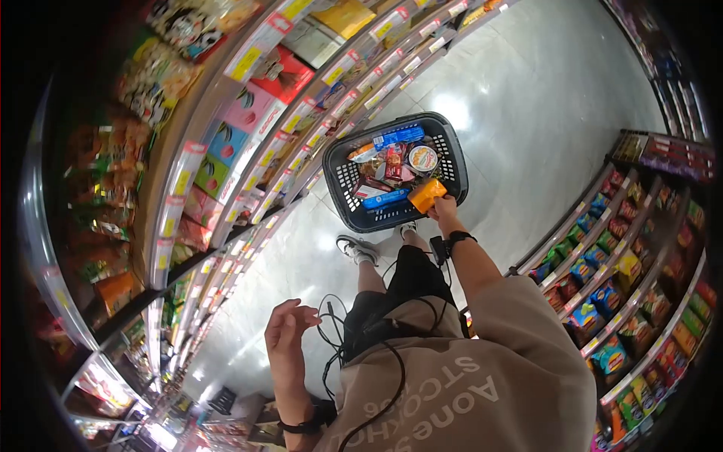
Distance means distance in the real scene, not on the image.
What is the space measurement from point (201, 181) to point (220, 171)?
63mm

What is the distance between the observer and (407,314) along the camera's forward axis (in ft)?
1.776

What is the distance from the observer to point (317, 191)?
1.361m

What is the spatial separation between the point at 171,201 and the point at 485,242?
1.525 metres

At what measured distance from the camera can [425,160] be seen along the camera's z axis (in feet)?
2.945

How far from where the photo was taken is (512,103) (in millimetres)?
1016

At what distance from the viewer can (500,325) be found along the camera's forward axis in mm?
275

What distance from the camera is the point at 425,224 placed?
1371 millimetres

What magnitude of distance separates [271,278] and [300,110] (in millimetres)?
1424

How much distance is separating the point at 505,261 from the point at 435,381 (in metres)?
1.376

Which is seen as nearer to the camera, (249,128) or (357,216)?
(249,128)

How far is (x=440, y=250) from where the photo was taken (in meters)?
0.528

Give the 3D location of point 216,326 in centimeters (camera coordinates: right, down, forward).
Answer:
(-164.7, 103.1, 191.6)

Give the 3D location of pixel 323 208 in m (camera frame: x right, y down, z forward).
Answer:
(-0.289, -0.133, 1.395)

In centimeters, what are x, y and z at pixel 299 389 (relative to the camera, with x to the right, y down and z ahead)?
(-12.1, 26.9, 31.0)

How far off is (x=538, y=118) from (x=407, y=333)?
1.408 meters

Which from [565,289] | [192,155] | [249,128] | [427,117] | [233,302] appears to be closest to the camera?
[192,155]

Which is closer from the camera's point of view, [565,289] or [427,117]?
[427,117]

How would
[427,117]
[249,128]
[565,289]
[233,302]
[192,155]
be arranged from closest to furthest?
1. [192,155]
2. [249,128]
3. [427,117]
4. [565,289]
5. [233,302]

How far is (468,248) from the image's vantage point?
0.482m

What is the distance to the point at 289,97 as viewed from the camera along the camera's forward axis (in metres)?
0.377

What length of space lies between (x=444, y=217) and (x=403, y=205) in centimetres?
45.1

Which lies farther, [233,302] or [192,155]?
[233,302]
